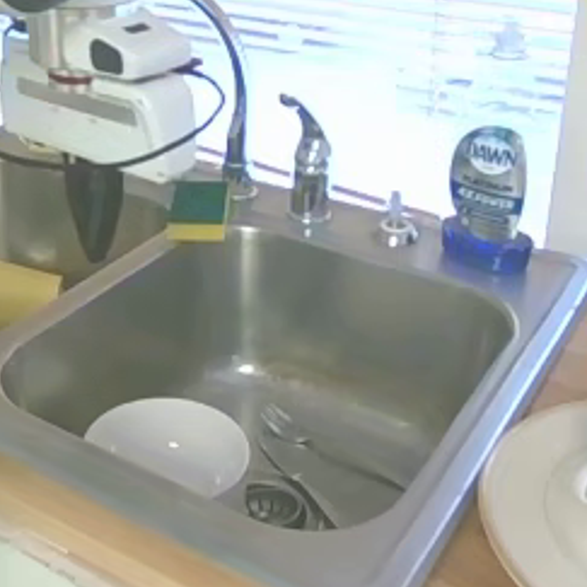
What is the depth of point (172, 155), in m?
0.687
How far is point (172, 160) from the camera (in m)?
0.688
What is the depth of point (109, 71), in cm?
66.6
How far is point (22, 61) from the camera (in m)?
0.760
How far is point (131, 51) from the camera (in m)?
0.660
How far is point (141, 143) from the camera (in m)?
0.688
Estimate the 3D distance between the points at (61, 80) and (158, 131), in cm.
9.3
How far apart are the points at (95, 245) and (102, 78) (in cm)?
15.7
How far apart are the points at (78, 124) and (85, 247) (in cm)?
11.2
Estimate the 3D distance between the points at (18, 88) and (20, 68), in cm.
2.1
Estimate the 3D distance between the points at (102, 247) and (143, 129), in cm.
14.9
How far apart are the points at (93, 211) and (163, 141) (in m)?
0.120
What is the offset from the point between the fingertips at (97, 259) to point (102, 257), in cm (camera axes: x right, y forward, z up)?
0.5, -0.9, 0.2
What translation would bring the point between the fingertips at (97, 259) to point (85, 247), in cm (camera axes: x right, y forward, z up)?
-0.9, -1.1, 1.1
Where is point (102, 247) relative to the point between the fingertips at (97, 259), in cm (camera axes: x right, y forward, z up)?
0.6, -1.4, 1.1
